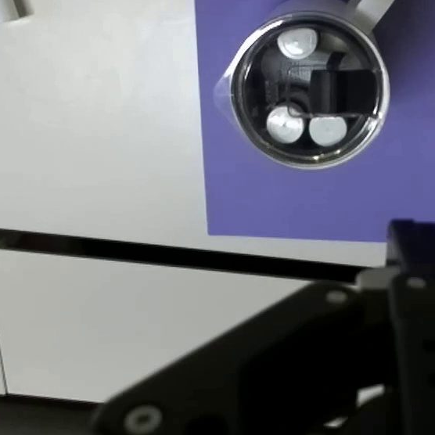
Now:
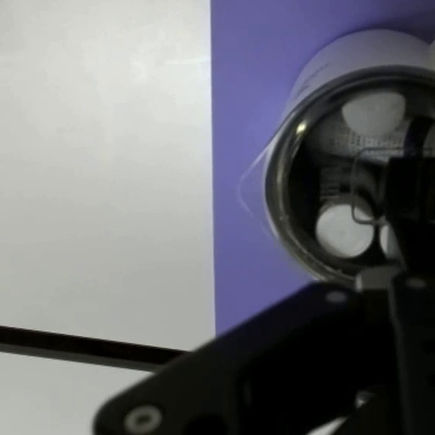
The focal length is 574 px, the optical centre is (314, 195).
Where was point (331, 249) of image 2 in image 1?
[277, 138]
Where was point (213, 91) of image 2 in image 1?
[198, 43]
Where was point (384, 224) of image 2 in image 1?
[312, 118]
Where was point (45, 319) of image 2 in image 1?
[78, 225]
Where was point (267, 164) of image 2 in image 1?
[231, 79]
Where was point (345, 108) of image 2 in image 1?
[278, 39]
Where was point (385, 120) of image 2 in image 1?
[305, 47]
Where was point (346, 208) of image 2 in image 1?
[284, 108]
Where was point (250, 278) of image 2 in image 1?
[231, 185]
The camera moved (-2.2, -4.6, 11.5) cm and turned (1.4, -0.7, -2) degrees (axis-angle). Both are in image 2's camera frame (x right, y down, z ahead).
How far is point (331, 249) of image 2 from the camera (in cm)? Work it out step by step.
Match in image 1: (277, 138)
Lens distortion: small
With the camera's turn undone = (277, 138) rotated by (-1.4, 0.7, 2) degrees = (286, 151)
Shift in y = 151 - 249 = -98 px
Pixels from centre = 151 - 195 = -44 px
Depth = (focal length * move down - pixels from centre * move ahead) / shift = (574 * (-4.6) - (-44) * 11.5) / (-98) = (-2640.4 - (-506)) / (-98) = -2134.4 / (-98) = 21.8 cm
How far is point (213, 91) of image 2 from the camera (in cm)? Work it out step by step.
Match in image 1: (198, 43)
Lens distortion: small
With the camera's turn undone = (198, 43) rotated by (-1.4, 0.7, 2) degrees = (211, 54)
Shift in y = 54 - 91 = -37 px
Pixels from centre = 54 - 195 = -141 px
Depth = (focal length * move down - pixels from centre * move ahead) / shift = (574 * (-4.6) - (-141) * 11.5) / (-37) = (-2640.4 - (-1621.5)) / (-37) = -1018.9 / (-37) = 27.5 cm
